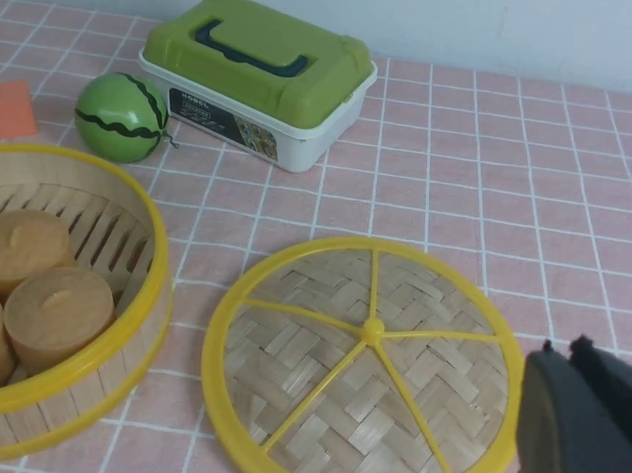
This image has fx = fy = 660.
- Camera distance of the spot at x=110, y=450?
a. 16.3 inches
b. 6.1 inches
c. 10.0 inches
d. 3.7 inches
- a.
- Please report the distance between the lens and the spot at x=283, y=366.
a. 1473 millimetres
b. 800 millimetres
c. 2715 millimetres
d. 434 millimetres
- d.
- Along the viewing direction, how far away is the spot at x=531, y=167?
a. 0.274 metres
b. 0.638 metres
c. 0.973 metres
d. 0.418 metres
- b.
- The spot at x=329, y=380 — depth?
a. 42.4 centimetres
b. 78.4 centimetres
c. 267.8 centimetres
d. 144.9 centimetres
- a.
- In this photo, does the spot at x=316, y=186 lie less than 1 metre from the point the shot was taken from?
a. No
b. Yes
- b.
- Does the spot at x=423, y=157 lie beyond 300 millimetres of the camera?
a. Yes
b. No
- a.
